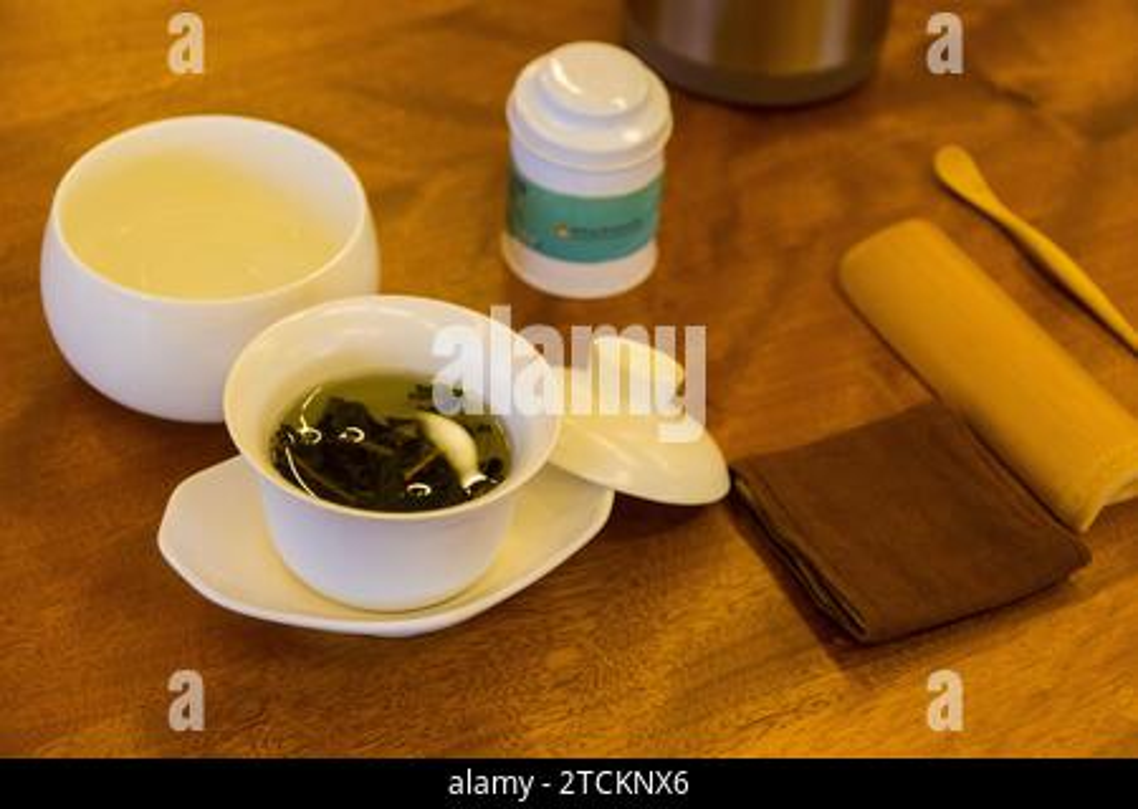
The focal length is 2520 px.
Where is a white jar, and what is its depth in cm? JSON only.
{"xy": [585, 170], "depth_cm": 83.4}
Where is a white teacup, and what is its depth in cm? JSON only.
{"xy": [375, 534], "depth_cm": 71.1}
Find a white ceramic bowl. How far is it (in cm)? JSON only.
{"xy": [198, 329], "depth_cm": 75.8}
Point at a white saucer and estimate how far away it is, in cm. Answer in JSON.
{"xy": [276, 595], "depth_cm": 74.1}
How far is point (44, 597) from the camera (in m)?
0.75
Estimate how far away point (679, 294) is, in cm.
87.2
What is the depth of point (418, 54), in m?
0.97
